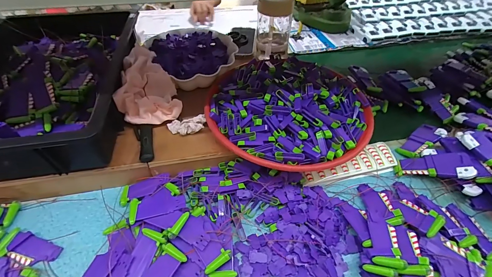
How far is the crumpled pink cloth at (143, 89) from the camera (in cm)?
49.7
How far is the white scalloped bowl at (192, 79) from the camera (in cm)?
58.6
